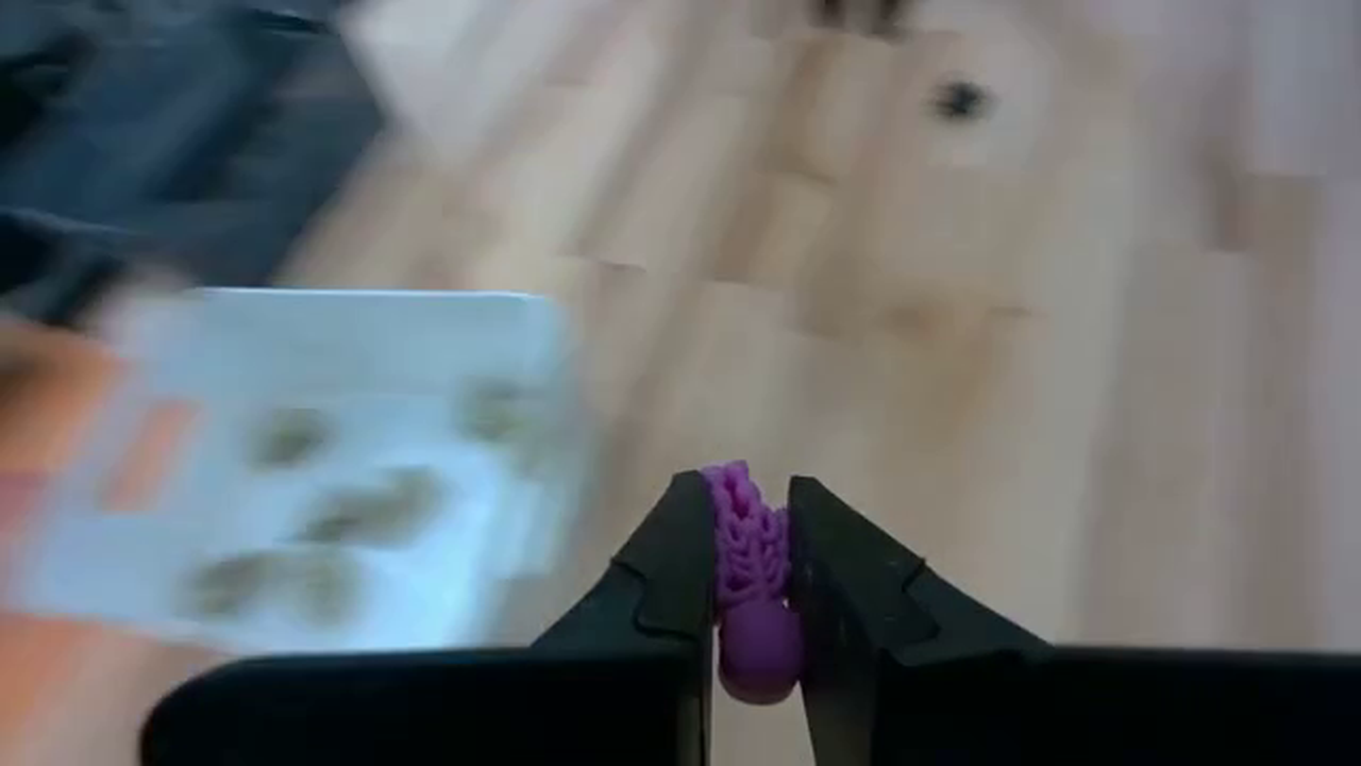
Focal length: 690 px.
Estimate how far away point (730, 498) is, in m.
0.100
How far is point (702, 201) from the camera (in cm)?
36.7
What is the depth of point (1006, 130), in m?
0.343
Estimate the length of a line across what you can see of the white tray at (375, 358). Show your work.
Real span: about 20.1 cm
Opposite edges: (73, 467), (587, 475)
Span in the image = sqrt((587 - 73)^2 + (475 - 467)^2) = 514 px
